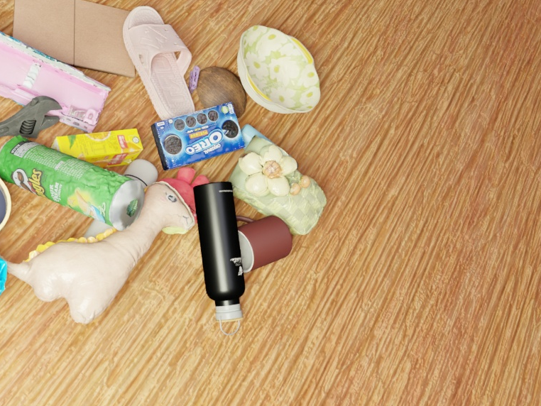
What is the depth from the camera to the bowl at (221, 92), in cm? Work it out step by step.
Opposite edges: (201, 69), (241, 115)
True span across the line of sight ≈ 11.2 cm
Apparent span = √((241 - 201)² + (115 - 69)²) = 61 px
Focal length ≈ 650 px
Distance from the camera = focal length × true span / apparent span = 650 × 11.2 / 61 = 119.3 cm
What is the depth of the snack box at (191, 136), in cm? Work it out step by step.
Opposite edges: (157, 147), (238, 124)
True span across the line of sight ≈ 14.2 cm
Apparent span = √((238 - 157)² + (147 - 124)²) = 84 px
Distance from the camera = focal length × true span / apparent span = 650 × 14.2 / 84 = 109.9 cm
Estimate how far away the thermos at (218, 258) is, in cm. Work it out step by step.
Opposite edges: (210, 182), (231, 334)
True span across the line of sight ≈ 23.6 cm
Apparent span = √((231 - 210)² + (334 - 182)²) = 153 px
Distance from the camera = focal length × true span / apparent span = 650 × 23.6 / 153 = 100.3 cm
